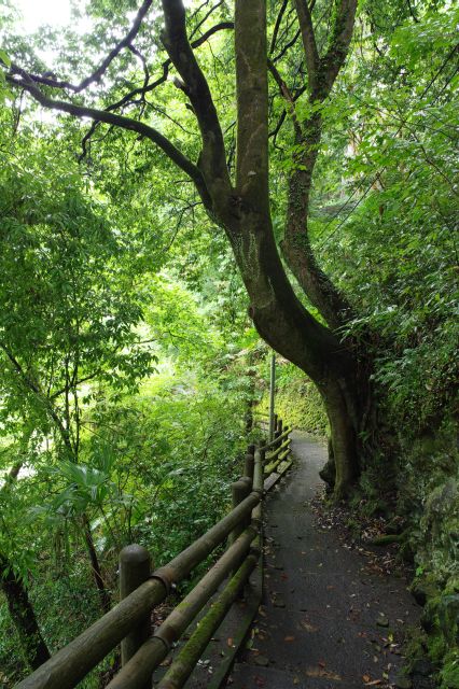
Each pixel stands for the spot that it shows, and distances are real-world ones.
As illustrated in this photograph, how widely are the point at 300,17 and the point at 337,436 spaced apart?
6.67 meters

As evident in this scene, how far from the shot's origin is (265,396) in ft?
61.1

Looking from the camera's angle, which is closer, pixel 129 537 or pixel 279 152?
pixel 129 537

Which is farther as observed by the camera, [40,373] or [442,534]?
[40,373]

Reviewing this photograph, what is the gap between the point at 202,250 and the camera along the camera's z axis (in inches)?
394

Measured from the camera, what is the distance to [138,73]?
9070mm

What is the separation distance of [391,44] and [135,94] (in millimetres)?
4322

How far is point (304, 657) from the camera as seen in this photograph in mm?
3289

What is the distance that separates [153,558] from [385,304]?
14.3ft

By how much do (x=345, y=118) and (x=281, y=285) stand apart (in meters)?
2.14

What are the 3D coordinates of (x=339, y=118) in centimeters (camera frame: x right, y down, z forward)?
(126, -258, 458)

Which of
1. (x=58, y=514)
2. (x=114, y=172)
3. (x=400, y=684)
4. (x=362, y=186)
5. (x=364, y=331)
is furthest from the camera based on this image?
(x=114, y=172)

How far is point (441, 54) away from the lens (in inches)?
211

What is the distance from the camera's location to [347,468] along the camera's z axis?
6.70m

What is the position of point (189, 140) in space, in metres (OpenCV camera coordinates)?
(-0.93, -4.69, 9.23)

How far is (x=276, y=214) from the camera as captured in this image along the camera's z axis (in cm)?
865

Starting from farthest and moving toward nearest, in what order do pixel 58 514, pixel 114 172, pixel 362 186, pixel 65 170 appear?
1. pixel 114 172
2. pixel 362 186
3. pixel 65 170
4. pixel 58 514

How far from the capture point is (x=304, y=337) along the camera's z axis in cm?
594

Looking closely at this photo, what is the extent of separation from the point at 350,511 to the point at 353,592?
1992mm

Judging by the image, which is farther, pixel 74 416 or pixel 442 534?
pixel 74 416

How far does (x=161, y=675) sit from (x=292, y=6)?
10.6m

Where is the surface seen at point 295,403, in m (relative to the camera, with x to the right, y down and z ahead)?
(2.99, 2.65, 18.12)

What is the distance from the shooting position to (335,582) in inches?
186
